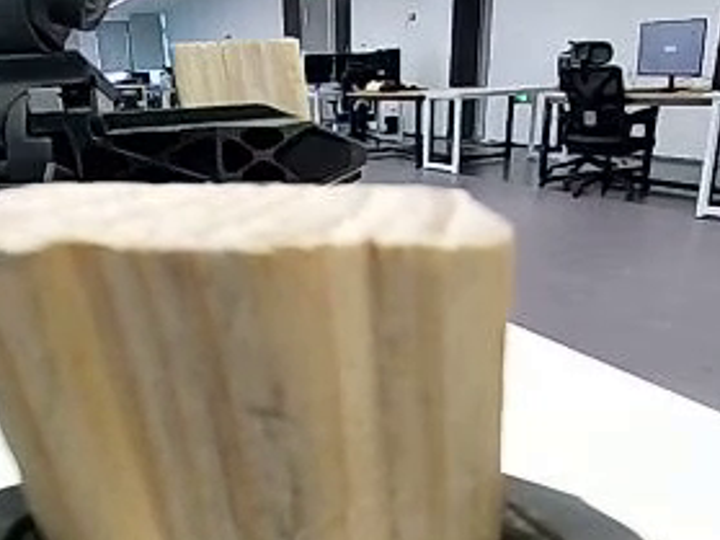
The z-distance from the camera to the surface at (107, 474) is sixty-six millimetres.
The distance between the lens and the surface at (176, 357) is sixty-four millimetres.
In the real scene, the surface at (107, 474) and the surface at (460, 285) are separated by thirty-five millimetres, point to point.
